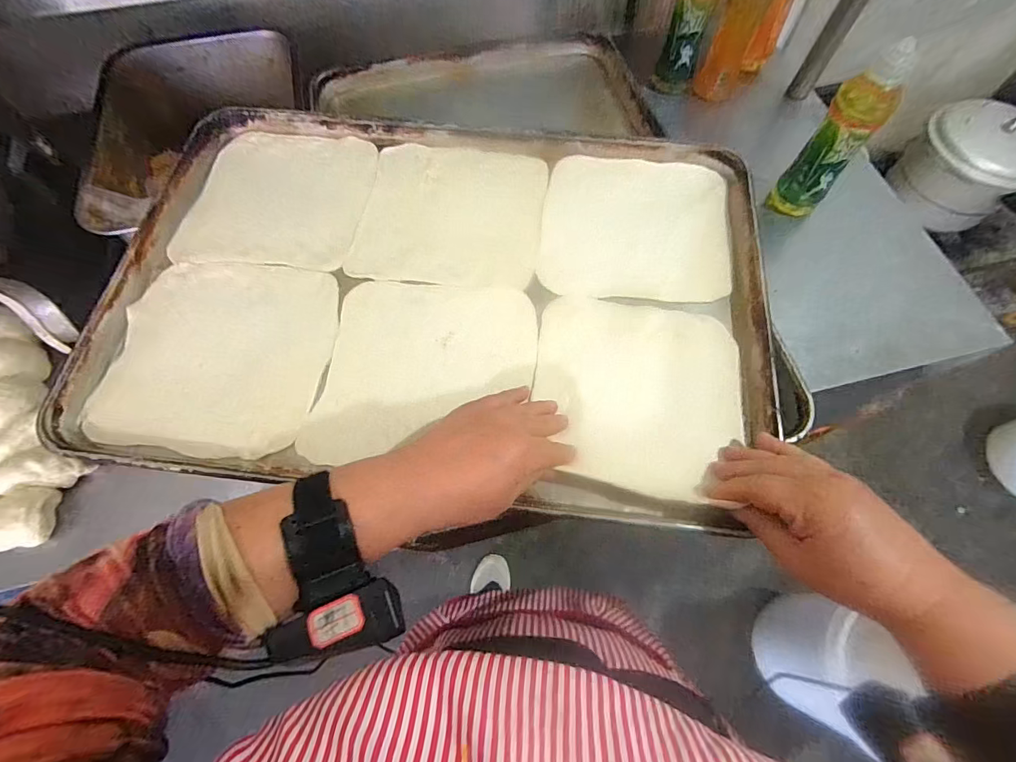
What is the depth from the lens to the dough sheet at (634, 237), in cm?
45.9
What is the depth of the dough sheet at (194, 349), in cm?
41.0
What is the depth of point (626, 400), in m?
0.378
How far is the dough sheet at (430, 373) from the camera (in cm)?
40.0
